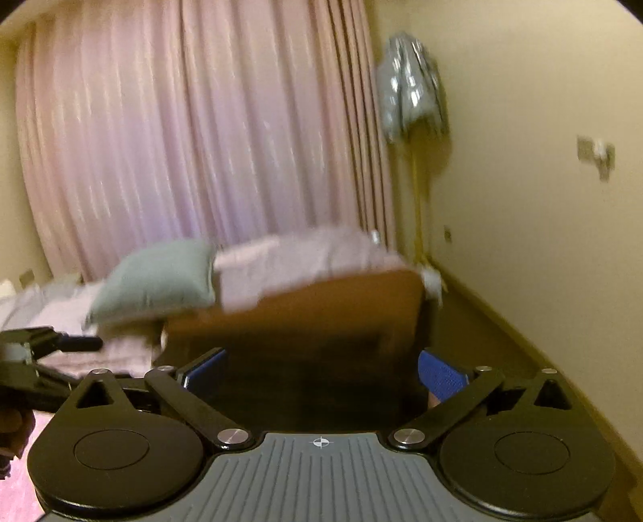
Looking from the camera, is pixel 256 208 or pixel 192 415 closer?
pixel 192 415

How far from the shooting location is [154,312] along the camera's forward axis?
78.0 cm

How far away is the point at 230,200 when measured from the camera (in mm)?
1754

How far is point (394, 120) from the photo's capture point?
1423mm

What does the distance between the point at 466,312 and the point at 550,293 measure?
0.662 m

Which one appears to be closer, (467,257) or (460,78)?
(460,78)

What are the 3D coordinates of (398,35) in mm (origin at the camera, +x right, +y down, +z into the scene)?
(481, -1412, 1238)

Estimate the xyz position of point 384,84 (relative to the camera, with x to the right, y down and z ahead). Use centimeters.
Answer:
(39.2, -111.3, 139.2)

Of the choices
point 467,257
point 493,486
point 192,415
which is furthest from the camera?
point 467,257

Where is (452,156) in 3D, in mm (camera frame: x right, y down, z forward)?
(791, -714, 1487)

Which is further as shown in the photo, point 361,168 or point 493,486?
point 361,168

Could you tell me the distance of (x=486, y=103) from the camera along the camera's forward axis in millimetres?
1081

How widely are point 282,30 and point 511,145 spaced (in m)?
1.456

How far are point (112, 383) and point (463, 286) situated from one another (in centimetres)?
197.9

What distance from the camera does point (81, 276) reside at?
165.2 centimetres

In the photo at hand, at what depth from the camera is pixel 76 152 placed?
4.524ft

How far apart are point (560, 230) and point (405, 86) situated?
1069 millimetres

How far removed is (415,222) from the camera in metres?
2.009

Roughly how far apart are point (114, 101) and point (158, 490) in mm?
2134

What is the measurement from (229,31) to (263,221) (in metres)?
1.295

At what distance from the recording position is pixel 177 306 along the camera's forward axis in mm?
783

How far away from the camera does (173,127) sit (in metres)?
1.490

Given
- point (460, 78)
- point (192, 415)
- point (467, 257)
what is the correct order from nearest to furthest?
point (192, 415) → point (460, 78) → point (467, 257)
